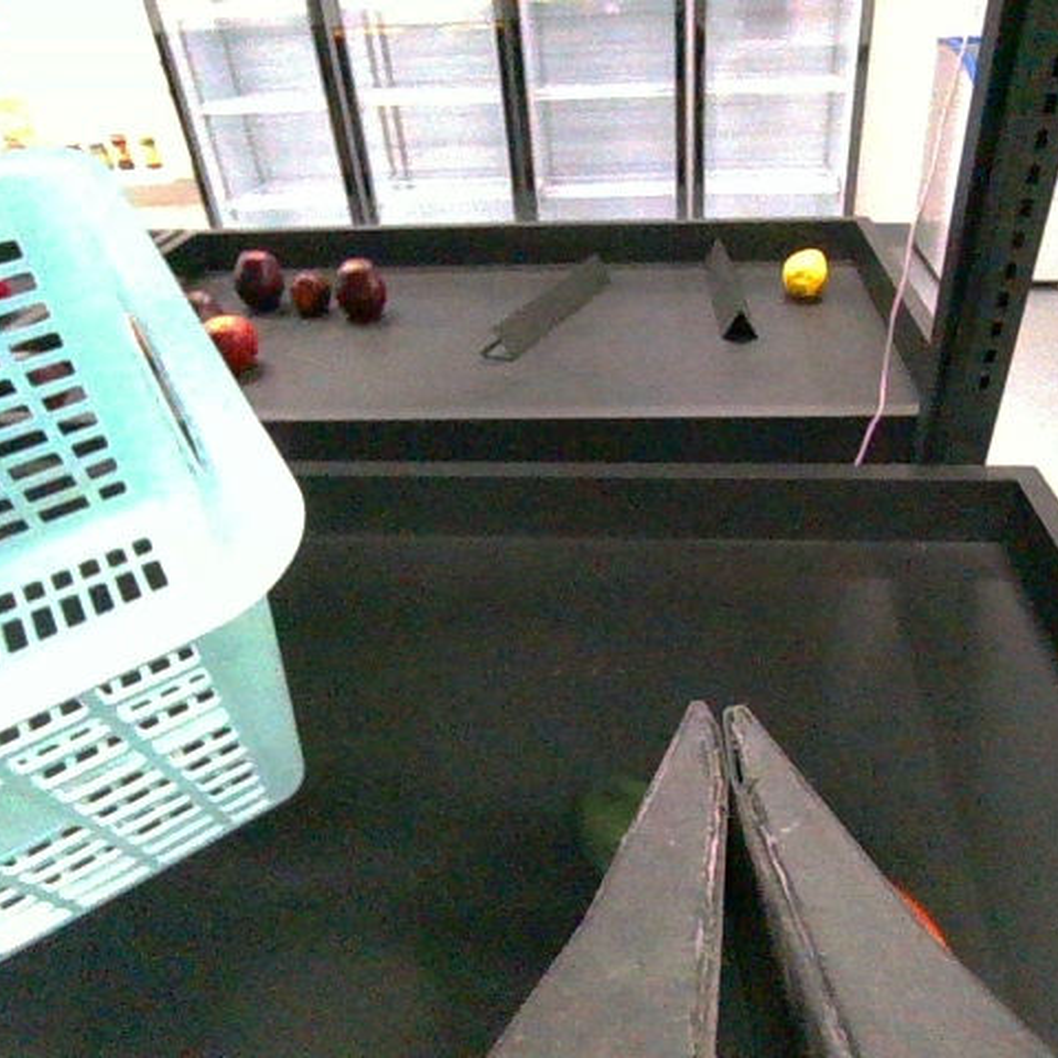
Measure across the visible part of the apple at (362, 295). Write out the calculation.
Actual span ~ 9.2 cm
Edge pixels: (362, 258), (362, 322)
Apparent span = 322 - 258 = 64 px
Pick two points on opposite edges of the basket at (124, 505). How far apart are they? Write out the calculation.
Actual span ~ 25.9 cm
Edge pixels: (121, 199), (121, 891)
Apparent span = 891 - 199 = 692 px
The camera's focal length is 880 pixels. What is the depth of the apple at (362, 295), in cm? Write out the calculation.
Distance from the camera = focal length * actual span / apparent span = 880 * 9.2 / 64 = 126.5 cm
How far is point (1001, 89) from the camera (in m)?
0.648
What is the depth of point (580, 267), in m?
1.397
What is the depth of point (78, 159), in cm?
35.9
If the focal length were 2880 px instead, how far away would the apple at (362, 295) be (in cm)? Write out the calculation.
Distance from the camera = focal length * actual span / apparent span = 2880 * 9.2 / 64 = 414.0 cm
